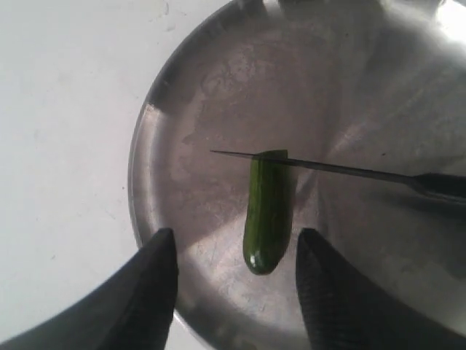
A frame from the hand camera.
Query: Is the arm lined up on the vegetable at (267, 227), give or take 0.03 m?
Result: No
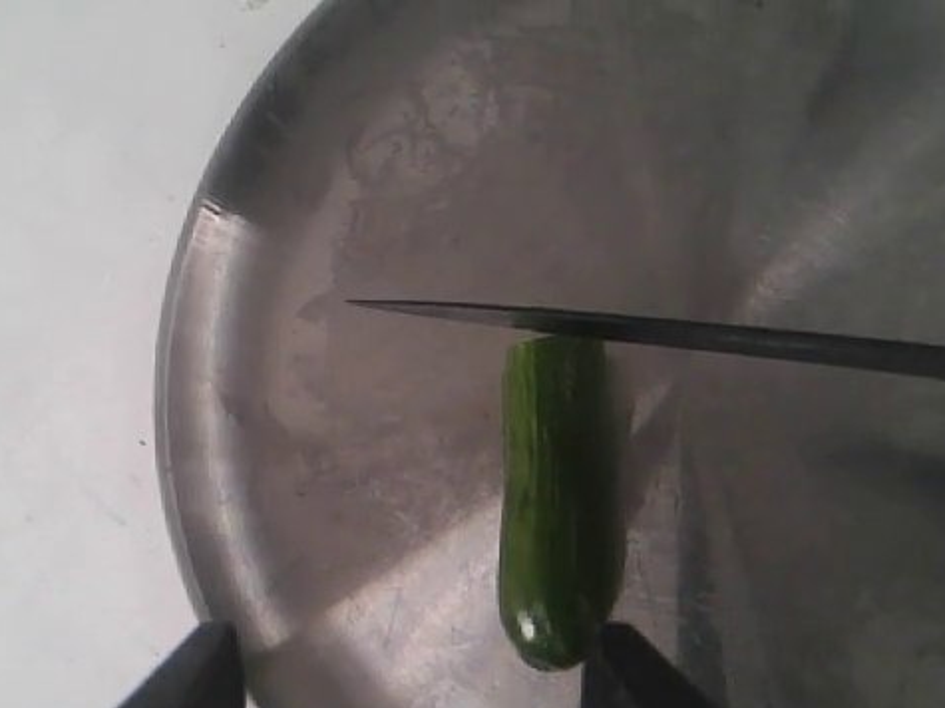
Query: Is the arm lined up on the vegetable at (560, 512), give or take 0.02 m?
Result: No
